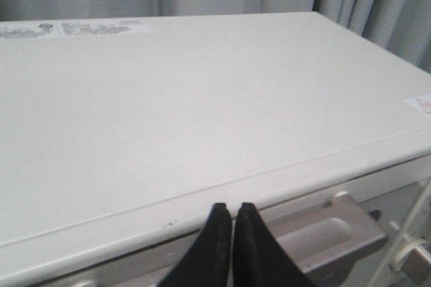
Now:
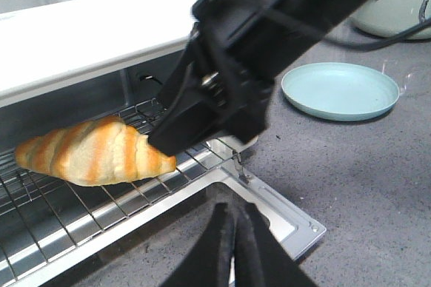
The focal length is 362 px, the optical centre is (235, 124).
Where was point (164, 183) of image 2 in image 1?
out of view
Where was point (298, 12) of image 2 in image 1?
moved
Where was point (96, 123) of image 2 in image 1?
hidden
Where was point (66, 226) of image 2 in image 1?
out of view
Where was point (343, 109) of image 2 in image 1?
out of view
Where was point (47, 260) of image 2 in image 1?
out of view
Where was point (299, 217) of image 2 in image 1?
out of view
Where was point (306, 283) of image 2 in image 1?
on the gripper
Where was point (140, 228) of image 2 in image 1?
out of view
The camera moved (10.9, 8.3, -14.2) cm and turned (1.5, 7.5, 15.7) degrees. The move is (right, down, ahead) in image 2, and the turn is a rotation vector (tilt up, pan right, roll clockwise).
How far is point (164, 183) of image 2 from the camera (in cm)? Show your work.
Match in image 1: out of view, so can't triangulate
Estimated depth ≈ 40.9 cm
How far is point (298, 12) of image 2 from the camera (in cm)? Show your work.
Match in image 1: it moved, so can't triangulate
Estimated depth ≈ 21.2 cm
